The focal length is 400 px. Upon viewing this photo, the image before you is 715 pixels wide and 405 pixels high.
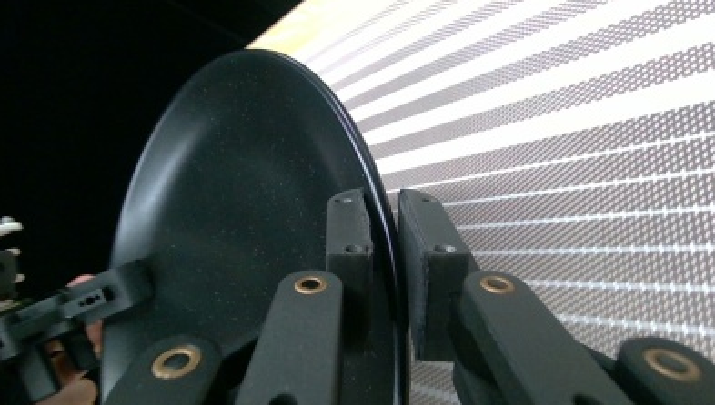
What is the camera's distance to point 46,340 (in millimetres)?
203

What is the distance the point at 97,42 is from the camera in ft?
3.412

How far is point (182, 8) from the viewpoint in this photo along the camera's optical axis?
1158mm

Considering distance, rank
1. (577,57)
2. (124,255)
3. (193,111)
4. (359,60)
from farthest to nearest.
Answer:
(359,60) → (124,255) → (193,111) → (577,57)

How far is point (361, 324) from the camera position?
0.076 meters

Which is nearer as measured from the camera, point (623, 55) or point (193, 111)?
point (623, 55)

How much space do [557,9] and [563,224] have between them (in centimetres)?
10.4

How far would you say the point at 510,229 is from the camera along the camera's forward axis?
6.99 inches

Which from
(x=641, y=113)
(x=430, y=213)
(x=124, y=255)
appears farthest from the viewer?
(x=124, y=255)

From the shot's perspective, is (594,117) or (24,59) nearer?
(594,117)

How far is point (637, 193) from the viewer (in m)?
0.145

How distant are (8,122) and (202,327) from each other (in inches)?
44.32

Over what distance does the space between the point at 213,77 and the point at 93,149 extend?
3.664ft

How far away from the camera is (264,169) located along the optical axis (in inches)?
6.88

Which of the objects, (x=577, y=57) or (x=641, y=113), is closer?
(x=641, y=113)

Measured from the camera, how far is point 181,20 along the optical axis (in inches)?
45.79

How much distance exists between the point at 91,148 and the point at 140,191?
1056 millimetres

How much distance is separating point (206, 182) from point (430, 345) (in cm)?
15.6

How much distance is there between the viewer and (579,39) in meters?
0.176

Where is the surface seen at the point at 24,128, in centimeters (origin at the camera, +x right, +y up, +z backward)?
(-84.4, 18.9, -97.4)

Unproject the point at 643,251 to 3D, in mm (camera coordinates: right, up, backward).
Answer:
(100, -17, -139)

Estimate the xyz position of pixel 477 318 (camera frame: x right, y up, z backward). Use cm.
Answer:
(1.9, -1.8, -6.2)

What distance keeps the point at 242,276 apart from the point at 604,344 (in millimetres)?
147
